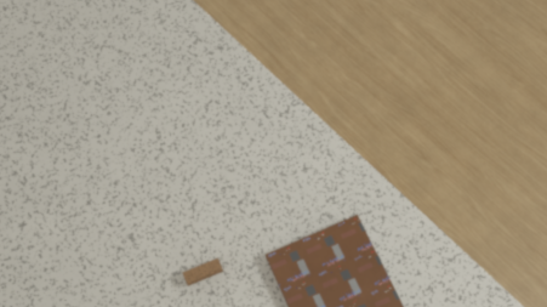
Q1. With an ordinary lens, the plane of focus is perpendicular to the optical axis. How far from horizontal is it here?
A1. Roughly 23°.

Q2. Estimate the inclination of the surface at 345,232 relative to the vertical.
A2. Roughly 90°.

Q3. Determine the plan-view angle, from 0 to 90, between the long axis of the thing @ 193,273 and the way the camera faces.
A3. Roughly 72°.

